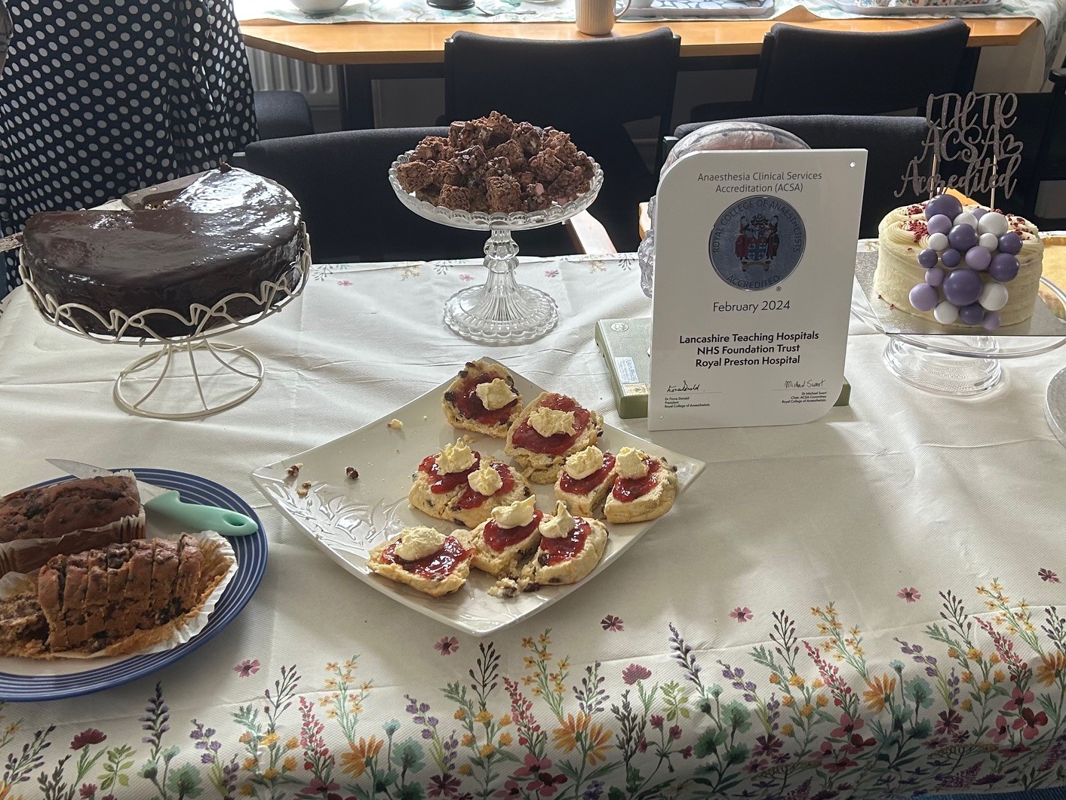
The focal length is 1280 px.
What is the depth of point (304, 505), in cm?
103.2
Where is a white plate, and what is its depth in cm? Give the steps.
Location: (390, 509)
Endpoints: (256, 484), (669, 518)
Size in the image = sqrt((669 - 256)^2 + (518 - 484)^2) = 414 px
Real size ≈ 34.1 cm
Depth = focal length * real size / size in the image = 1280 * 34.1 / 414 = 105.4 cm
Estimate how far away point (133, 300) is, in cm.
105.0
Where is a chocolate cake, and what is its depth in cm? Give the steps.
Location: (169, 251)
Endpoints: (26, 275), (300, 230)
Size in the image = sqrt((300 - 26)^2 + (275 - 230)^2) = 278 px
Real size ≈ 23.7 cm
Depth = focal length * real size / size in the image = 1280 * 23.7 / 278 = 109.1 cm
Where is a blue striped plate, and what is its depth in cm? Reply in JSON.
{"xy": [37, 675], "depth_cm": 87.0}
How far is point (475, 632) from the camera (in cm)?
91.7
